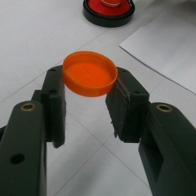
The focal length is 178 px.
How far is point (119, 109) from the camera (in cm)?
9.3
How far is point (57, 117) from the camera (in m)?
0.083
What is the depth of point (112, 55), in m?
0.201
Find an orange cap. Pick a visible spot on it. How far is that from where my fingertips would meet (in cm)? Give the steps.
Where the fingertips would meet: at (82, 90), depth ≈ 10.8 cm
Orange cap: at (89, 74), depth ≈ 10.6 cm
Forward = object depth − fingertip depth = 10.6 − 10.8 = -0.2 cm
Right of the fingertips ≈ 0.4 cm
Down from the fingertips ≈ -0.9 cm
Total distance = √(forward² + right² + down²) = √((-0.2)² + 0.4² + (-0.9)²) = 1.0 cm
